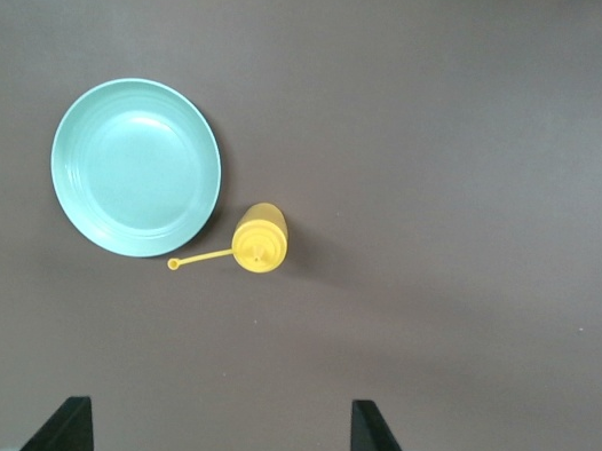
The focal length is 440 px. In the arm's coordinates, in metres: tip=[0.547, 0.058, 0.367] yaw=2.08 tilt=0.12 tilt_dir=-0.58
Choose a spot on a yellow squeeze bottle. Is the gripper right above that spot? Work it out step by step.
Yellow squeeze bottle: pixel (258, 248)
Going straight down, the gripper lands at: (266, 273)
Error right in the picture ≈ -0.007 m
Error up in the picture ≈ 0.021 m
Picture right, in the arm's axes = (cos(yaw), sin(yaw)) = (cos(2.08), sin(2.08)) = (-0.487, 0.873)
Picture up, in the arm's axes = (-sin(yaw), cos(yaw)) = (-0.873, -0.487)
Move = error right * picture right + error up * picture up = -0.007 * (-0.487, 0.873) + 0.021 * (-0.873, -0.487) = (-0.015, -0.016) m
New position = tip + move = (0.547, 0.058) + (-0.015, -0.016) = (0.532, 0.042) m
Distance to move = sqrt((-0.015)^2 + (-0.016)^2) = 0.022 m
Lined up (within 0.02 m)? 0.022 >= 0.02, so no
